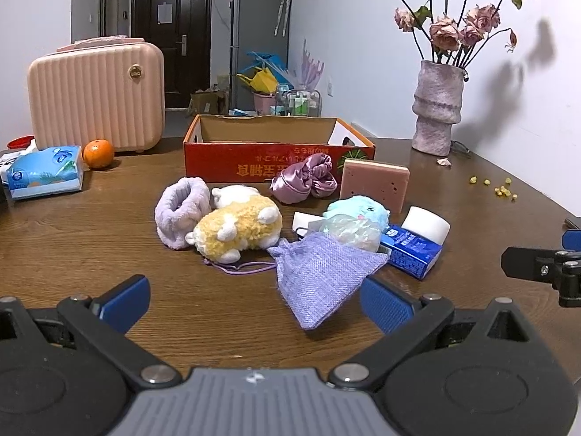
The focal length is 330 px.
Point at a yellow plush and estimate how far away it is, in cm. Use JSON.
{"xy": [247, 222], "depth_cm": 36.0}
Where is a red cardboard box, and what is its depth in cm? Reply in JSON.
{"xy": [225, 148], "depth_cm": 53.1}
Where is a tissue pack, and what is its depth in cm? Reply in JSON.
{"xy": [53, 170], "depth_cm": 47.7}
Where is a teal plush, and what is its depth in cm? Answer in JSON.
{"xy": [357, 206], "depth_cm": 41.8}
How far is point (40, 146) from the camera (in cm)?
62.0
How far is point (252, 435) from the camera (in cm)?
4.3
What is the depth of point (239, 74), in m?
2.927
